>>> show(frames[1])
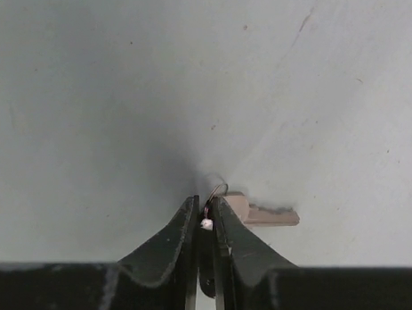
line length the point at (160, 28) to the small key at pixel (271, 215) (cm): 10
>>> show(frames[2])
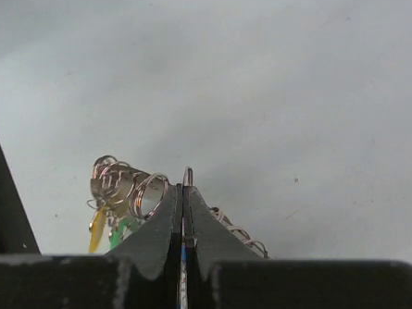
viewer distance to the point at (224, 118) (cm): 38
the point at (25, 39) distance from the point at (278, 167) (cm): 32
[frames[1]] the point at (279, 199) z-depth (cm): 18
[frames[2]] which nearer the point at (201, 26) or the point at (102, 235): point at (102, 235)
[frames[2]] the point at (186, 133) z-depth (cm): 37
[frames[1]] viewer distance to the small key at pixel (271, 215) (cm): 17
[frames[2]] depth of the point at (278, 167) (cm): 36
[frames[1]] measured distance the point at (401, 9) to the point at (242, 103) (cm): 10
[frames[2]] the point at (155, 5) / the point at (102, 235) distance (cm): 27
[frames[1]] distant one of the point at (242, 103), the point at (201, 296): point at (201, 296)
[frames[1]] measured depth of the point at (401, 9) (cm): 18
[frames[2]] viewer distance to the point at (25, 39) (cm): 41
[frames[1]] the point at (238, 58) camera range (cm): 15
